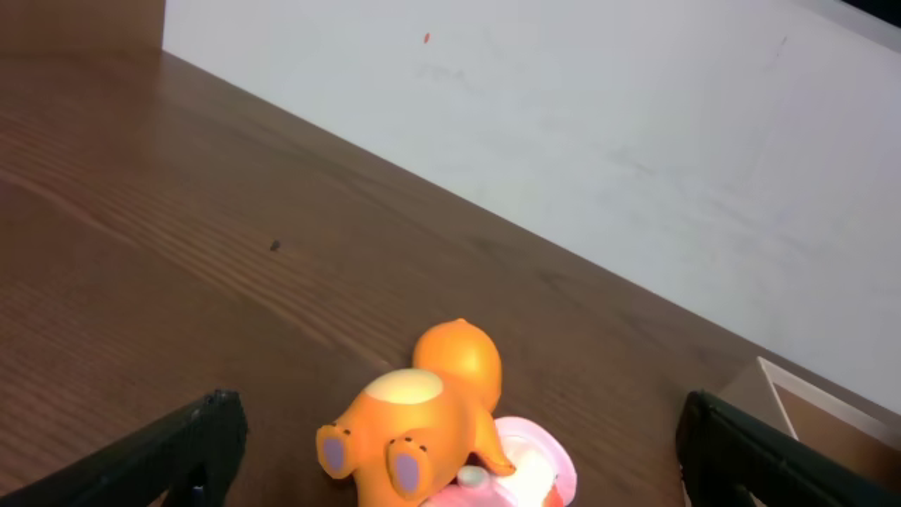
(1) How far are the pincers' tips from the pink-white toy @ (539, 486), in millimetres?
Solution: 172 mm
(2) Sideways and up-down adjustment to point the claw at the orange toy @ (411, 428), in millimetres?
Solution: 19 mm left, 94 mm down
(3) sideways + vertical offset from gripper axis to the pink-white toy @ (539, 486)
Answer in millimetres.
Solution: 45 mm right, 140 mm down
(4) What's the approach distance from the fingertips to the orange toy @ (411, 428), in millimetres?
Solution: 84 mm
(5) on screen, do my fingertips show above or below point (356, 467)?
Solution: above
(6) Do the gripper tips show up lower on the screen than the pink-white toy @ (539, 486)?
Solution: no
